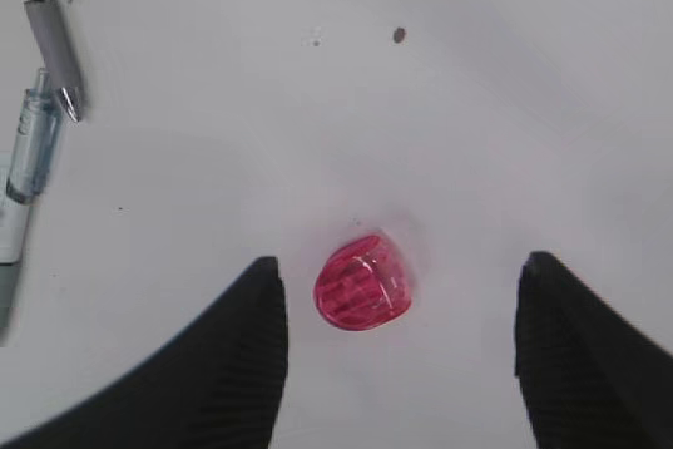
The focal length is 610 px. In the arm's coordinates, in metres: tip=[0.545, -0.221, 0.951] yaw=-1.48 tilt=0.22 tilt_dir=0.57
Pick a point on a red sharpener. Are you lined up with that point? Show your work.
Red sharpener: pixel (364, 284)
Where the gripper would land: (427, 117)
Error right in the picture ≈ -0.028 m
Error up in the picture ≈ -0.073 m
Picture right, in the arm's axes = (cos(yaw), sin(yaw)) = (cos(-1.48), sin(-1.48)) = (0.091, -0.996)
Picture up, in the arm's axes = (-sin(yaw), cos(yaw)) = (0.996, 0.091)
Move = error right · picture right + error up · picture up = -0.028 · (0.091, -0.996) + (-0.073) · (0.996, 0.091) = (-0.075, 0.021) m
Target = tip + move = (0.545, -0.221) + (-0.075, 0.021) = (0.470, -0.200) m
Length of the move = √((-0.075)² + 0.021²) = 0.078 m
Lined up (within 0.02 m)? 0.078 ≥ 0.02, so no
